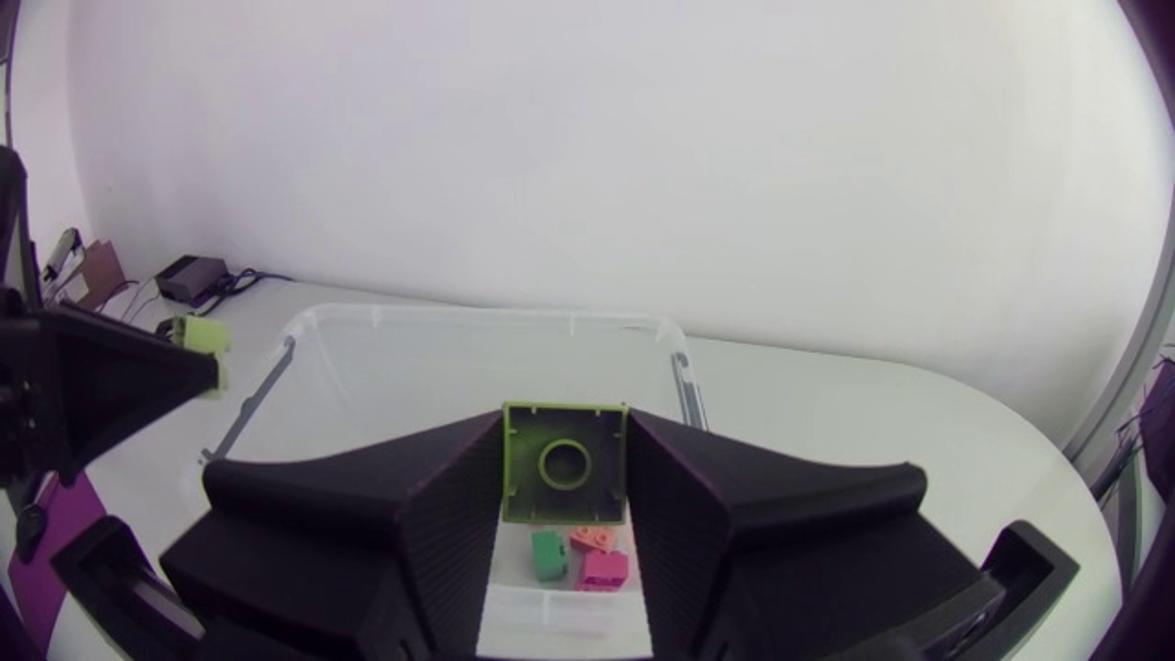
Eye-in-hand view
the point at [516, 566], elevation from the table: 0.000 m
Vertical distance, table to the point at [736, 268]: 0.102 m
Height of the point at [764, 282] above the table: 0.088 m
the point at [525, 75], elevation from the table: 0.320 m
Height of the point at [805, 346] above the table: 0.000 m
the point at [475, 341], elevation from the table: 0.155 m
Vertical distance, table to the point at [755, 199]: 0.194 m
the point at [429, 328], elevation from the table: 0.164 m
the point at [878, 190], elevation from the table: 0.237 m
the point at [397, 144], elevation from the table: 0.240 m
